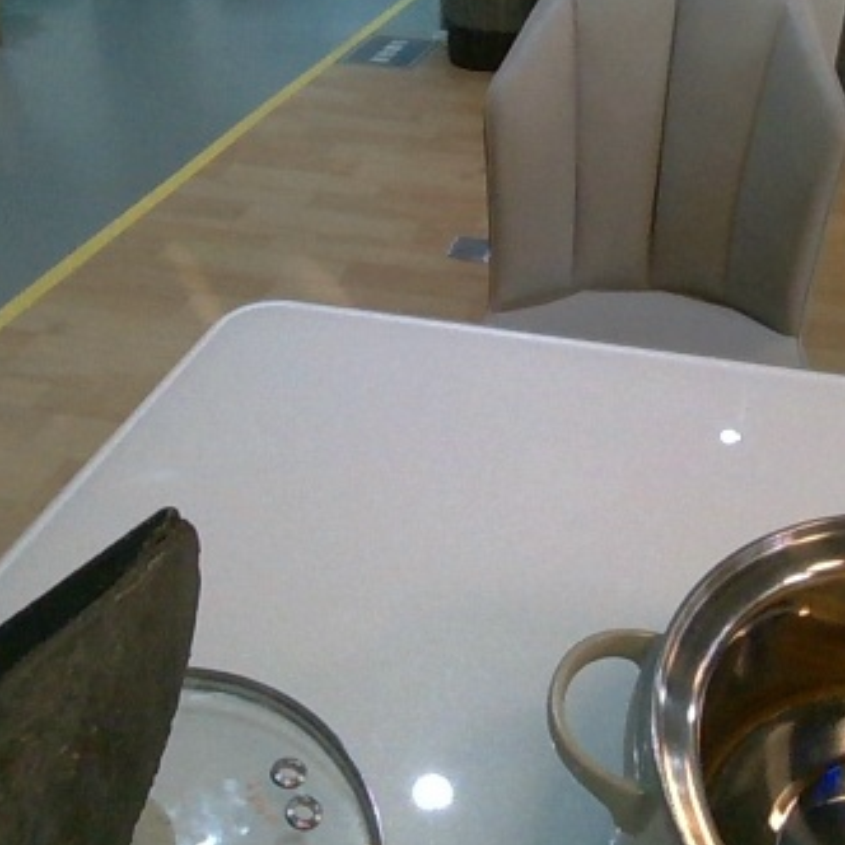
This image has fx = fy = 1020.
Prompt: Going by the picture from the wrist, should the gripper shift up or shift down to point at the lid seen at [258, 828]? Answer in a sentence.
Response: Camera frame says down.

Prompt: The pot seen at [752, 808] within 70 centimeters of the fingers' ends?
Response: Yes.

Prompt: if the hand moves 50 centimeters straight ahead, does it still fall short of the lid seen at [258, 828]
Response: No.

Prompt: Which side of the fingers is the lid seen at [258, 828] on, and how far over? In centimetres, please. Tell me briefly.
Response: Just about 12.7 centimeters to the left.

